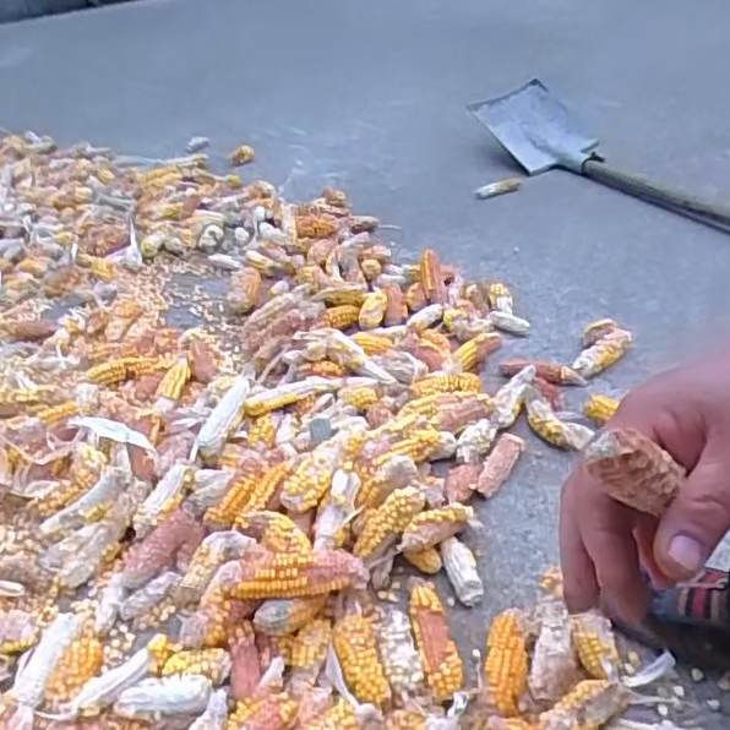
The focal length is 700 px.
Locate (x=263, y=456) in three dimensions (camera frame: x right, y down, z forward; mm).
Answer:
(-119, 107, 829)

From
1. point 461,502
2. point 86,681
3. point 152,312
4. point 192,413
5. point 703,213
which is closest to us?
point 86,681

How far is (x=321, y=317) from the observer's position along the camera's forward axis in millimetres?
1102

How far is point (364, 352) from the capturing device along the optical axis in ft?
3.275

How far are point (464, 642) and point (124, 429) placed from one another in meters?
0.491

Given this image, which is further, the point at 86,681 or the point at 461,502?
the point at 461,502

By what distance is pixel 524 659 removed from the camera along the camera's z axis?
23.62 inches

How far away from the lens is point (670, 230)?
138.0 cm

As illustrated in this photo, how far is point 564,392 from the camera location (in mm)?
941

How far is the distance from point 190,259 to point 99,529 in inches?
29.70

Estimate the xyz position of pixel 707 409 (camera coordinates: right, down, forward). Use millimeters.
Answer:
(137, 18, 282)

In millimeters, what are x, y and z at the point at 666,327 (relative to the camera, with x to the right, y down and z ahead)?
(470, -58, 1096)

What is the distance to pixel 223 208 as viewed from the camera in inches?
62.66

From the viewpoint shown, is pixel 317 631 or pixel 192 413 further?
pixel 192 413

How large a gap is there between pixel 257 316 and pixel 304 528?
49.5 centimetres

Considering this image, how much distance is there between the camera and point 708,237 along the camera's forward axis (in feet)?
4.383

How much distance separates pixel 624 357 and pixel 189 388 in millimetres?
622

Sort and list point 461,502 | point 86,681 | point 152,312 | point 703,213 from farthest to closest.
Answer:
point 703,213 > point 152,312 > point 461,502 > point 86,681

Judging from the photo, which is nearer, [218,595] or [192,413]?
[218,595]

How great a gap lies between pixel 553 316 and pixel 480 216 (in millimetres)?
491

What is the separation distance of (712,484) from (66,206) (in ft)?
5.708

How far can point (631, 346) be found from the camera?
3.405ft

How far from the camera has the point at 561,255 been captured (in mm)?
1340
